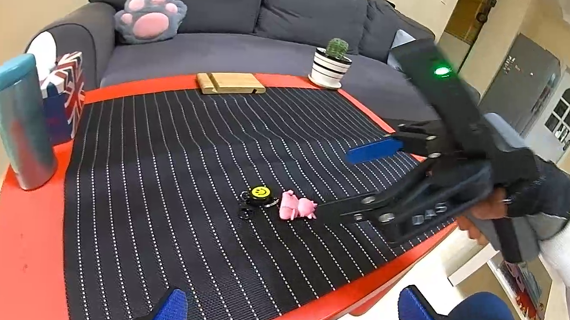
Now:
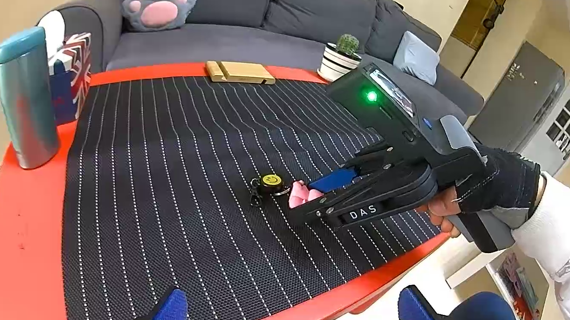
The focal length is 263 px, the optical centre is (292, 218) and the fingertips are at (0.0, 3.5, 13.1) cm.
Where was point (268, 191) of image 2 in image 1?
[258, 203]
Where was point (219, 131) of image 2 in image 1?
[209, 144]
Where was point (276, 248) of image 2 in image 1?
[265, 259]
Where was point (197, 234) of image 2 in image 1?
[190, 248]
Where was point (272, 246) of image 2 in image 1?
[261, 257]
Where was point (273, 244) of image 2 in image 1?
[262, 255]
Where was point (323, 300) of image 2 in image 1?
[313, 308]
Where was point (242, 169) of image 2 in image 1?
[232, 182]
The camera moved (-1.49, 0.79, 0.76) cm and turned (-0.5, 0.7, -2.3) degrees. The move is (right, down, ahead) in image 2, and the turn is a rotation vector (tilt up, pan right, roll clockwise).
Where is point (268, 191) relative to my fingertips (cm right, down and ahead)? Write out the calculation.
Same point in image 1: (258, 203)
Lens distortion: small
Corrected for the turn = (258, 203) rotated by (0.5, -0.7, 2.3) degrees = (255, 199)
Shift in x = 255 - 268 = -13 px
Pixels from centre = 255 - 292 = -37 px
Depth = (focal length × move right - pixels from centre × move ahead) / shift = (263 × (-1.49) - (-37) × 0.76) / (-13) = (-391.87 - (-28.12)) / (-13) = -363.75 / (-13) = 28.0 cm
Right of the camera = (x - centre x) × depth / focal length = (268 - 292) × 28.0 / 263 = -2.6 cm
Down from the camera = (y - centre y) × depth / focal length = (191 - 218) × 28.0 / 263 = -2.9 cm
From the fingertips = (right, down, depth) - fingertips = (-2.6, -2.9, 28.0) - (0.0, 3.5, 13.1) = (-2.6, -6.4, 14.9) cm
Between the fingers? no
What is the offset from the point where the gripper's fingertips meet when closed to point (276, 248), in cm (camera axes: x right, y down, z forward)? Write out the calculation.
Same point in image 1: (265, 259)
Lens distortion: small
Corrected for the turn = (265, 259) rotated by (0.5, -0.7, 2.3) degrees = (260, 256)
Shift in x = 260 - 276 = -16 px
Pixels from centre = 260 - 292 = -32 px
Depth = (focal length × move right - pixels from centre × move ahead) / shift = (263 × (-1.49) - (-32) × 0.76) / (-16) = (-391.87 - (-24.32)) / (-16) = -367.55 / (-16) = 23.0 cm
Right of the camera = (x - centre x) × depth / focal length = (276 - 292) × 23.0 / 263 = -1.4 cm
Down from the camera = (y - centre y) × depth / focal length = (248 - 218) × 23.0 / 263 = 2.6 cm
From the fingertips = (right, down, depth) - fingertips = (-1.4, 2.6, 23.0) - (0.0, 3.5, 13.1) = (-1.4, -0.9, 9.9) cm
Between the fingers? no
